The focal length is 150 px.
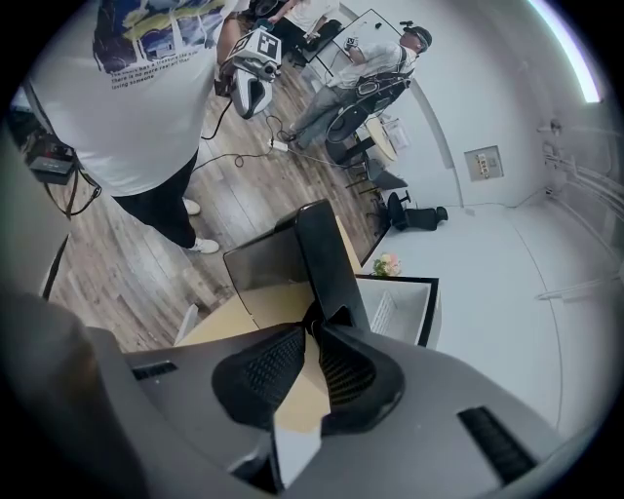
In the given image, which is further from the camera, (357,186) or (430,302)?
(357,186)

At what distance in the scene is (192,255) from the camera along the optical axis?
94.8cm

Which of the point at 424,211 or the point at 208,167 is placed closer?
the point at 208,167

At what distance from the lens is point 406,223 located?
206.1 centimetres

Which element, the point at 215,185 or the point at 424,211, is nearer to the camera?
the point at 215,185

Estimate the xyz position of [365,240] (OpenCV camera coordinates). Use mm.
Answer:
(848, -157, 2336)

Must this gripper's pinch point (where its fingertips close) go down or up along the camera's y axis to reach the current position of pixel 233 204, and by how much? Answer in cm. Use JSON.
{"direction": "up", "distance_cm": 44.8}

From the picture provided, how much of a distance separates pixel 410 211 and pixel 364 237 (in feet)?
3.264

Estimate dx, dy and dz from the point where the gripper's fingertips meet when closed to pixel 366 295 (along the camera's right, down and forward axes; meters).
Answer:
(0.229, 0.139, 0.479)

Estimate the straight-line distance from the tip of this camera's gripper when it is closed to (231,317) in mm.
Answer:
484

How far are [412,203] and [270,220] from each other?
8.471 ft

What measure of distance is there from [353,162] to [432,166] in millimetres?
1350

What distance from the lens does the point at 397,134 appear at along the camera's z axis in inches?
58.19

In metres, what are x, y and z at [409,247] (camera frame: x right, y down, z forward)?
(1.416, -0.041, 1.941)

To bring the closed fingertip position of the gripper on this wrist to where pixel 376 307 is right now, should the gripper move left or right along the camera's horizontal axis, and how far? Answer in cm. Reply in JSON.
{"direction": "right", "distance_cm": 27.2}

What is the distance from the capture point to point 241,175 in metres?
1.200

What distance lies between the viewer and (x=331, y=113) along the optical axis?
108.0 centimetres

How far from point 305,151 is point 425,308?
1996mm

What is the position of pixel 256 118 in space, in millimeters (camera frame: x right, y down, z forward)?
(-635, -1487, 1284)

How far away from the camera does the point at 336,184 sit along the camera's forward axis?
6.530 ft

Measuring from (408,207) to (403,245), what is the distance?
980mm

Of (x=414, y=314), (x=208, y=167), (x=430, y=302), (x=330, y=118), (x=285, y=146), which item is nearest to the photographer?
(x=430, y=302)

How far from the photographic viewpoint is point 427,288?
1.238 ft

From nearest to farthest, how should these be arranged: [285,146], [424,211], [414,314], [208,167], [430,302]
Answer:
[430,302] < [414,314] < [208,167] < [285,146] < [424,211]

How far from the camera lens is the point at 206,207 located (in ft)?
3.348

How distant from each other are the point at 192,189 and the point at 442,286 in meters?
2.358

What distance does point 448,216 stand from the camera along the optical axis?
1918mm
